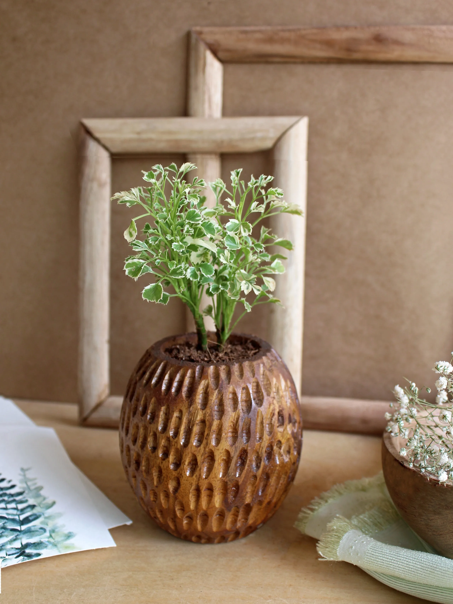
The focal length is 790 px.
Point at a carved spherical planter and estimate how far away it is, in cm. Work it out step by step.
Pixel: (210, 441)
Opposite edges: (194, 334), (215, 542)
Apparent size = √((215 − 194)² + (542 − 334)²) = 209 px
Actual size ≈ 12.3 cm
Depth = focal length × actual size ÷ apparent size = 790 × 12.3 ÷ 209 = 46.5 cm
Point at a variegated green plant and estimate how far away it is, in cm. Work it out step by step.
Pixel: (206, 243)
Opposite edges: (133, 188), (278, 301)
Apparent size = √((278 − 133)² + (301 − 188)²) = 184 px
Actual size ≈ 10.9 cm
Depth = focal length × actual size ÷ apparent size = 790 × 10.9 ÷ 184 = 46.8 cm
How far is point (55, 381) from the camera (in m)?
0.669
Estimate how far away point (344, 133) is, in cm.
59.7
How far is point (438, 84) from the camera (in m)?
0.580
